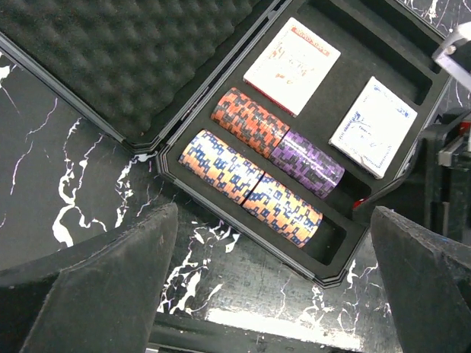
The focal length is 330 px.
In the pointing direction, the distance still to close between the jaws and the black case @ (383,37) is 28 cm.
Lining my fingers up with the black case takes a sideways move of 12 cm to the right.
